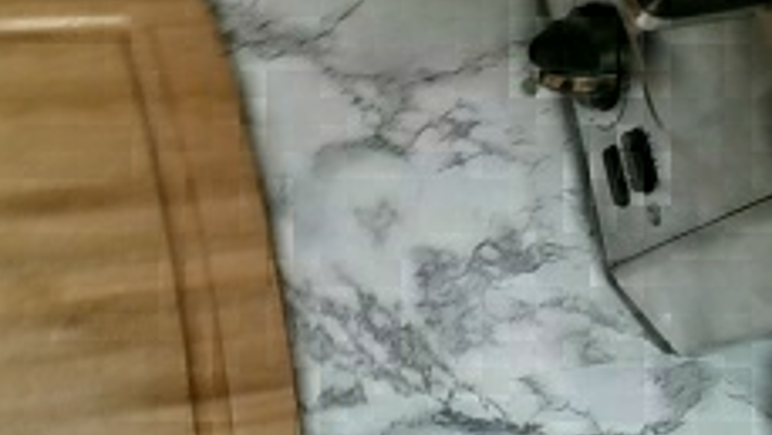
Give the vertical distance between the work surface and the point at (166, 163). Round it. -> 2 centimeters
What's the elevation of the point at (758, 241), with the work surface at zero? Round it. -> 10 centimeters
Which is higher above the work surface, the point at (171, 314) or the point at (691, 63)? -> The point at (691, 63)
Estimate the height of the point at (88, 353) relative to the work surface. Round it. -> 2 centimeters
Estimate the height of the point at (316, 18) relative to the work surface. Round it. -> 0 centimeters
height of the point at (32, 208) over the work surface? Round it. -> 2 centimeters
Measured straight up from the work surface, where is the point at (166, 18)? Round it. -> 2 centimeters
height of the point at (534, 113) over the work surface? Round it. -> 0 centimeters
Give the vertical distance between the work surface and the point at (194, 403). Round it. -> 2 centimeters
